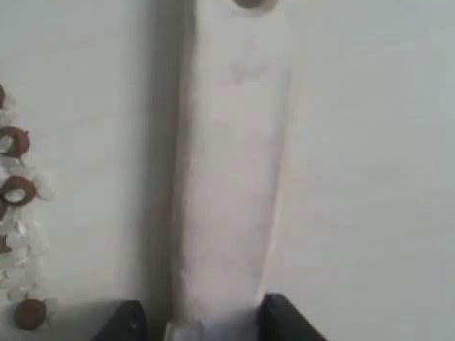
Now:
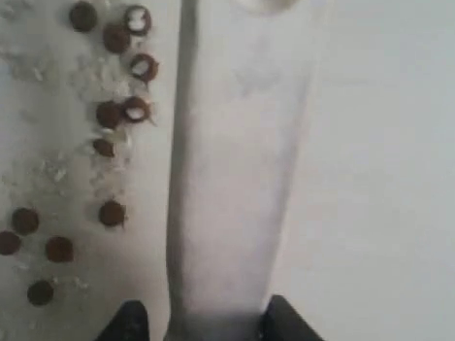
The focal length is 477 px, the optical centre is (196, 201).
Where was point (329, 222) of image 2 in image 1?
[280, 249]
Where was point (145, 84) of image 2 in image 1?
[18, 159]
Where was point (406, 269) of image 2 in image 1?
[389, 275]
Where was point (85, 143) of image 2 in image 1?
out of view
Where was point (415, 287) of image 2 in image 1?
[408, 292]
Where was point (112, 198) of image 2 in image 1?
[25, 297]
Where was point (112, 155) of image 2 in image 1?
[8, 250]
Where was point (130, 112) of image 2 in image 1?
[8, 197]
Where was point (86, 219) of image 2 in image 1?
[4, 328]
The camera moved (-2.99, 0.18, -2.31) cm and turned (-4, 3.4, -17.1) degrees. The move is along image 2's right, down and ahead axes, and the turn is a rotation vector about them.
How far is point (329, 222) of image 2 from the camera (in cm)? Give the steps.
In image 1: (280, 249)
Lens distortion: small
Without the rotation = (280, 249) rotated by (4, -3.4, 17.1) degrees = (238, 234)
Shift in x = 238 − 329 = -91 px
Pixels from centre = 238 − 196 = 42 px
Depth = (focal length × move right − pixels from centre × move ahead) ÷ shift = (477 × (-2.99) − 42 × (-2.31)) ÷ (-91) = (-1426.23 − (-97.02)) ÷ (-91) = -1329.21 ÷ (-91) = 14.6 cm
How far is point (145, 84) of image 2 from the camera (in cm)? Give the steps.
In image 1: (18, 159)
Lens distortion: small
Without the rotation = (18, 159) rotated by (4, -3.4, 17.1) degrees = (9, 67)
Shift in x = 9 − 145 = -136 px
Pixels from centre = 9 − 196 = -187 px
Depth = (focal length × move right − pixels from centre × move ahead) ÷ shift = (477 × (-2.99) − (-187) × (-2.31)) ÷ (-136) = (-1426.23 − 431.97) ÷ (-136) = -1858.2 ÷ (-136) = 13.7 cm
